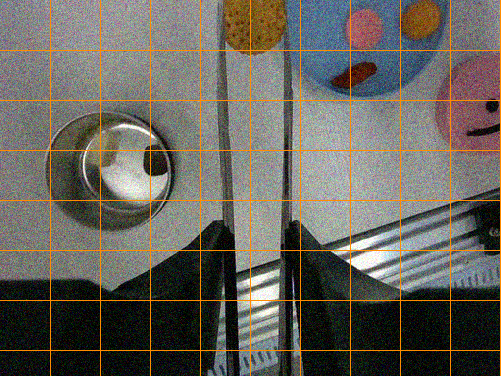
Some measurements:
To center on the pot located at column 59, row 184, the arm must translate left.
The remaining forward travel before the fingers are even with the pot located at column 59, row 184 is 0.11 meters.
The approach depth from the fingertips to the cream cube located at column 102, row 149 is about 0.16 meters.
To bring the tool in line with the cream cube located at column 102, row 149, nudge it left.
